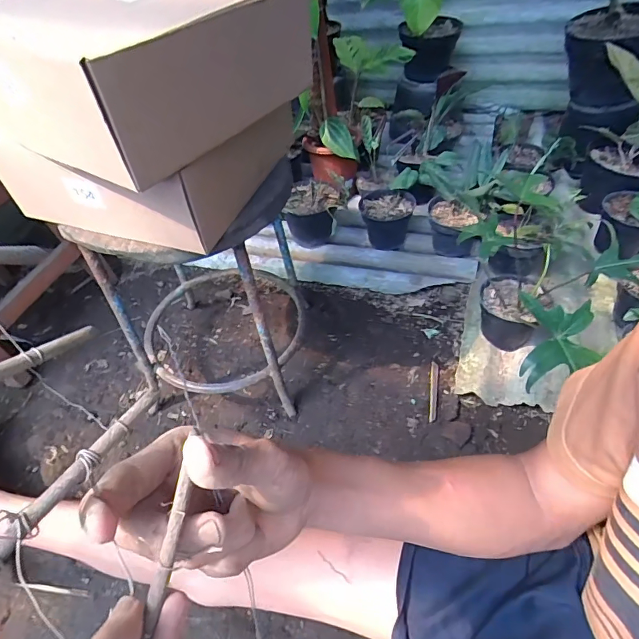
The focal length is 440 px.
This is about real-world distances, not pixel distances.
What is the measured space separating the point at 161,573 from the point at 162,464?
57 mm

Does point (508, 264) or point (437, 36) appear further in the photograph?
point (437, 36)

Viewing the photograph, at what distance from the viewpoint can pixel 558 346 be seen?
595mm

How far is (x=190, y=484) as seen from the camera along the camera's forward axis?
0.606 feet

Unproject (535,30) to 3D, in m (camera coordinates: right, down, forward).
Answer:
(0.748, -1.004, 1.519)

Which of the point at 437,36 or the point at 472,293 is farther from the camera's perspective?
the point at 437,36

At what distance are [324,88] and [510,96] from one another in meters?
0.866

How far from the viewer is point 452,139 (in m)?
1.186

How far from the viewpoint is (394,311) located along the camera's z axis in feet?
3.113

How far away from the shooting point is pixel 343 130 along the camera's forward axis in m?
1.051

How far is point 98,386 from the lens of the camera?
875mm

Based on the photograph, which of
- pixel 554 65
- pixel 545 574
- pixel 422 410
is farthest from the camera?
pixel 554 65

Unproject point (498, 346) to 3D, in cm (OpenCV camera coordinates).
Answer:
(33.6, 5.0, 82.2)

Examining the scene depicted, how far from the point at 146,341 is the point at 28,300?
31.0 centimetres

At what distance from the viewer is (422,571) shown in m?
0.434

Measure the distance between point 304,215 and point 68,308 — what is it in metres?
0.619

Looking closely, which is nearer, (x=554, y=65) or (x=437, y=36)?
(x=437, y=36)

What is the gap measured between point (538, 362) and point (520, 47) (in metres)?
1.468

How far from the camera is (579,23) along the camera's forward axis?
116.6 cm

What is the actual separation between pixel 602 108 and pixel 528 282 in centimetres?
70.5

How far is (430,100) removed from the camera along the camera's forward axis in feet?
4.669

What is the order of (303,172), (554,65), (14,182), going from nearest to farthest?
(14,182) → (303,172) → (554,65)

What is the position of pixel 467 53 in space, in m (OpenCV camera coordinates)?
(0.522, -0.937, 1.542)
